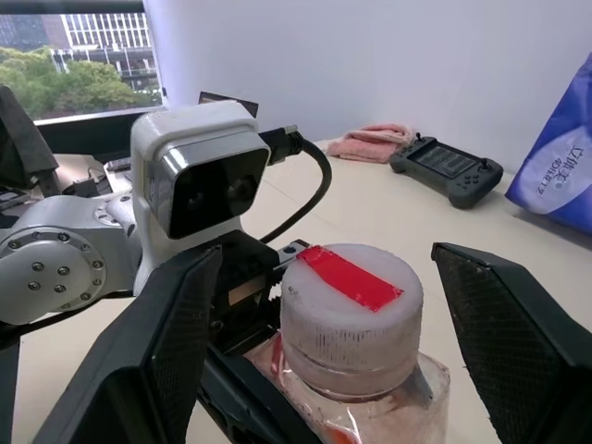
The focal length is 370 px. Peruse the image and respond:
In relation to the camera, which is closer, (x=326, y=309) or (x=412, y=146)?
(x=326, y=309)

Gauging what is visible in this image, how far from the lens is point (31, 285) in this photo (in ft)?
0.643

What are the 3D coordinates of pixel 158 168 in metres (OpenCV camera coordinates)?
(-0.043, -0.017, 0.118)

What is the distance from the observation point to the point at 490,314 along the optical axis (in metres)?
0.075

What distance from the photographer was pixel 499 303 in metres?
0.072

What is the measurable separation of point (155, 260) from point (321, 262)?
8.4 cm

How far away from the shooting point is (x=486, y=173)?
545mm

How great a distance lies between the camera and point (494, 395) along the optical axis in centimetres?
7.4

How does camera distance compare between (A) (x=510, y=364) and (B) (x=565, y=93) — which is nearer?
(A) (x=510, y=364)

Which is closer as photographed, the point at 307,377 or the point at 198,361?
the point at 198,361

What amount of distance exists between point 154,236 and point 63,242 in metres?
0.079

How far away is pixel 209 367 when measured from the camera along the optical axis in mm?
120

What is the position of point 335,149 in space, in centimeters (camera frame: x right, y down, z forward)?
(9.0, -15.0, 74.9)

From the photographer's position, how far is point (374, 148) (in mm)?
740

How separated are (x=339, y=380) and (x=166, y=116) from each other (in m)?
0.097

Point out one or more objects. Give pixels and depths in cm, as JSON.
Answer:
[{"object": "pale cap", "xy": [351, 310], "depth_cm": 9.1}]

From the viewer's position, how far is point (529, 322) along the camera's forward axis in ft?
0.210

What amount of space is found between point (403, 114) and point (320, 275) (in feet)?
2.494
